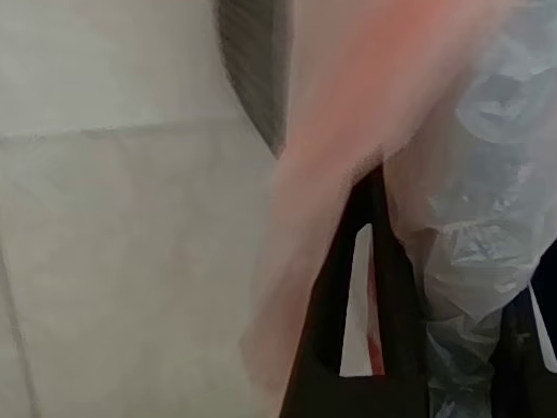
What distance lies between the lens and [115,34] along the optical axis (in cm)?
35.6

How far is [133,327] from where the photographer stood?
427mm

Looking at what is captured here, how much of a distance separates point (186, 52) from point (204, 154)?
57mm

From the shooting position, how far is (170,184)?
0.40 m

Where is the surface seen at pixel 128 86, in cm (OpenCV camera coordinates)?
(-7.5, -6.3, 36.8)

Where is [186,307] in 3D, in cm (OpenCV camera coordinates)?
(-5.4, 5.9, 43.0)

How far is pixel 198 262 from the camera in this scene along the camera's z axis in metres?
0.42

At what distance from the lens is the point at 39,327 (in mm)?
413

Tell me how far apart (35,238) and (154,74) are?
4.26 inches

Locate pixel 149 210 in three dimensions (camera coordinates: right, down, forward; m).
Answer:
(-0.070, 0.000, 0.399)

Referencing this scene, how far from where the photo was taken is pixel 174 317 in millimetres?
430

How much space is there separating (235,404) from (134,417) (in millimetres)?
63

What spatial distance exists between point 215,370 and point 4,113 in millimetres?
199

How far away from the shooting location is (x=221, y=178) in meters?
0.40

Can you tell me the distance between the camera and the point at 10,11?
342mm

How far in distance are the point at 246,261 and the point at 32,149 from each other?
5.24 inches

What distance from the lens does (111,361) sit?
1.418ft
